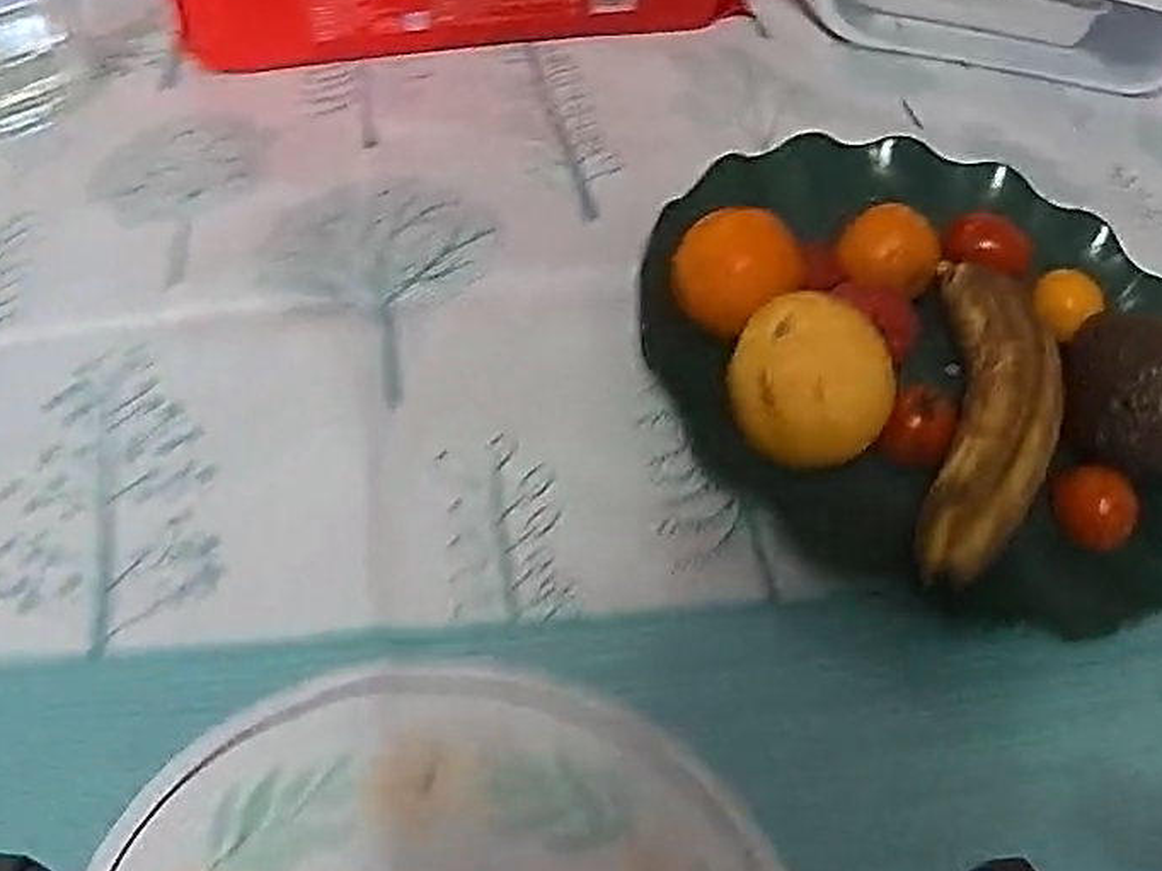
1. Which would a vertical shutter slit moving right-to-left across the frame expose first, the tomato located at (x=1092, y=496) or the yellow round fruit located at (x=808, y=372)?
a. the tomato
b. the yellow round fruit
a
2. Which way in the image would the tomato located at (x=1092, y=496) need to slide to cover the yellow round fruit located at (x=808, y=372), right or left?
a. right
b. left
b
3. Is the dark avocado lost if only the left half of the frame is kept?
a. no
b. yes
b
